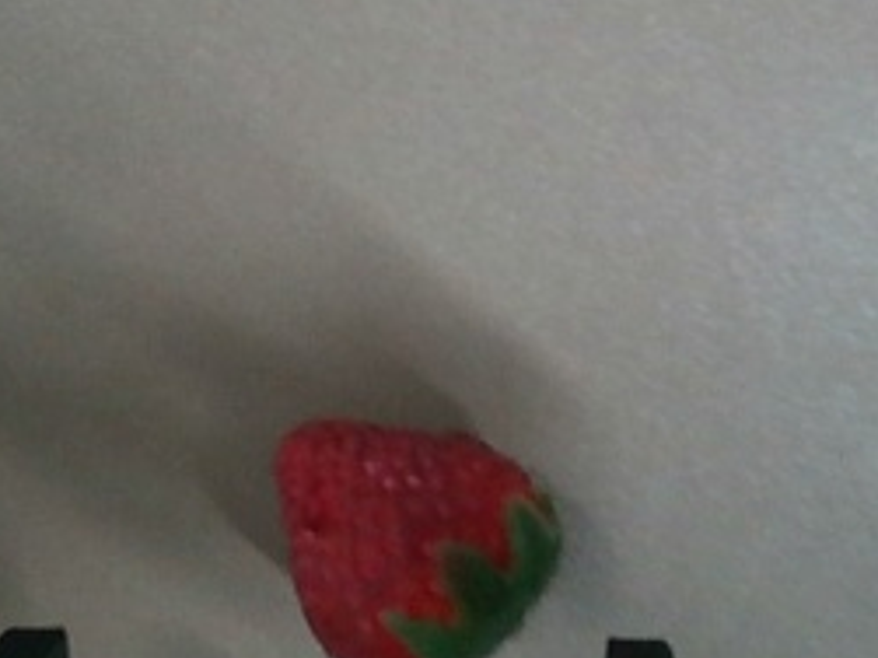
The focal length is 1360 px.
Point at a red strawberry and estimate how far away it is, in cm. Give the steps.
Pixel: (421, 533)
Edges: (292, 561), (554, 561)
Apparent size = 554 - 292 = 262 px
Physical size: about 3.2 cm
Distance = focal length * physical size / apparent size = 1360 * 3.2 / 262 = 16.6 cm
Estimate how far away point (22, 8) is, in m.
0.158
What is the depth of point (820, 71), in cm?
16.3
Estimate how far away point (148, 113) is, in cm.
16.0
